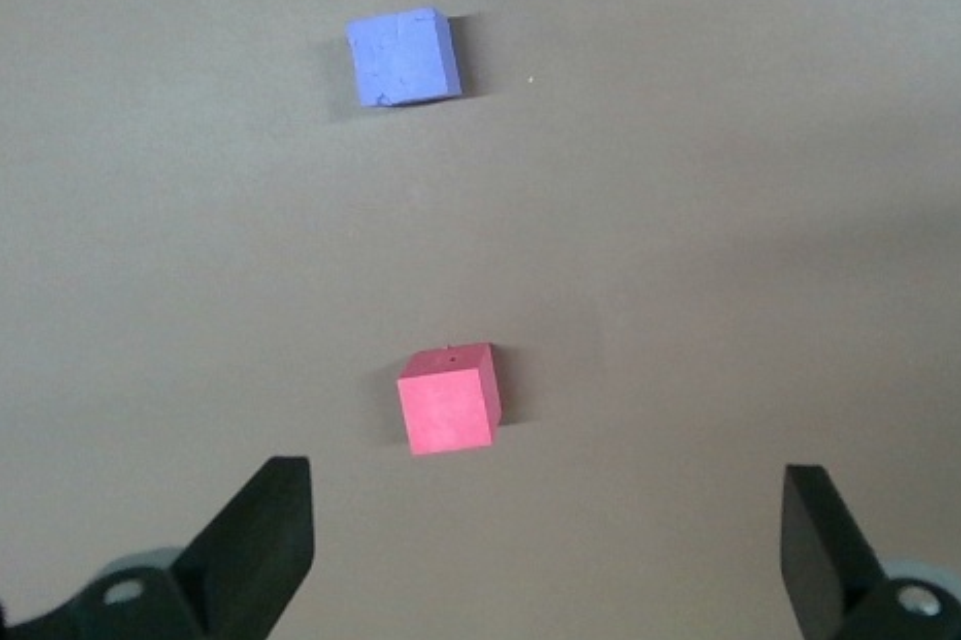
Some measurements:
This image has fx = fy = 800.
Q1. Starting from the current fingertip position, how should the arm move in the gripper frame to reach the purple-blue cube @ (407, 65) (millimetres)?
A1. 121 millimetres left, 125 millimetres up and 393 millimetres forward

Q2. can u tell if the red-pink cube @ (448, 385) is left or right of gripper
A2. left

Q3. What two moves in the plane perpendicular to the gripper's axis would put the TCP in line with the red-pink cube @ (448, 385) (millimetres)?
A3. 98 millimetres left and 101 millimetres down

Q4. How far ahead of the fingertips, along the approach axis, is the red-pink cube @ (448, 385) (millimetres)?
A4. 403 millimetres

